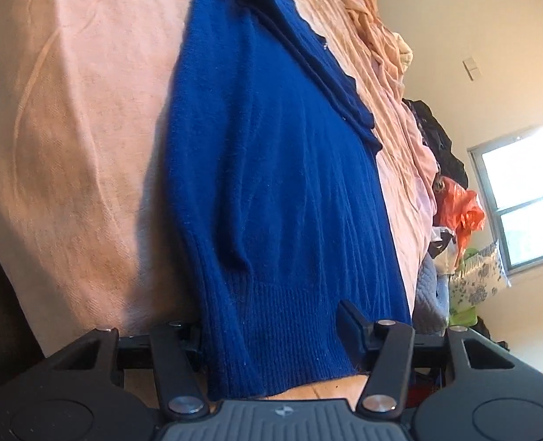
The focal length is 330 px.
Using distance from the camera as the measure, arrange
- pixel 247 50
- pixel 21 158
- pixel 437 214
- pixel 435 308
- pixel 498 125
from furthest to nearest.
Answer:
pixel 498 125, pixel 437 214, pixel 435 308, pixel 247 50, pixel 21 158

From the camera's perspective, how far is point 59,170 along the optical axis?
0.104 m

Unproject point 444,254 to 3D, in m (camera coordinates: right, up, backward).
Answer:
(0.559, -0.107, -0.966)

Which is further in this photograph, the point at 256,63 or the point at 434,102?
the point at 434,102

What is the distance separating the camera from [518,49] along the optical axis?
5.539 feet

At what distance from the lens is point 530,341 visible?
210.0 cm

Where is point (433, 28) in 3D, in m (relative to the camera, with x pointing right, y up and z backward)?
(1.190, 1.445, -1.954)

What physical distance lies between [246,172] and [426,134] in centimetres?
136.4

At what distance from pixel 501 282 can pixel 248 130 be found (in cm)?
255.7

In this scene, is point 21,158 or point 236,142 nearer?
point 21,158

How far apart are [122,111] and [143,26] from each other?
2.78 inches

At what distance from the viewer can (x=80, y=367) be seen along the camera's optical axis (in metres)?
0.078

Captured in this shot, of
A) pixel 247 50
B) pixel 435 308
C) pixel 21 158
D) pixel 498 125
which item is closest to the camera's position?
pixel 21 158

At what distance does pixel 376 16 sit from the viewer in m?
1.037

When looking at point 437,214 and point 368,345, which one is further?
point 437,214

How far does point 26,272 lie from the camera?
9.3cm

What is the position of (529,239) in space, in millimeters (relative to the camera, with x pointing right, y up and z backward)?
(2063, -136, -2058)

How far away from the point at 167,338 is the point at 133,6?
184 millimetres

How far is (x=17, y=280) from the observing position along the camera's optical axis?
0.092 meters

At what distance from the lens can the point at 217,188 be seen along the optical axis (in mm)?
176

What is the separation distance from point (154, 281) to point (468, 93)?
258.7 cm

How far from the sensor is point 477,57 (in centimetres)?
187.5

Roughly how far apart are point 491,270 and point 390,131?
5.980 feet
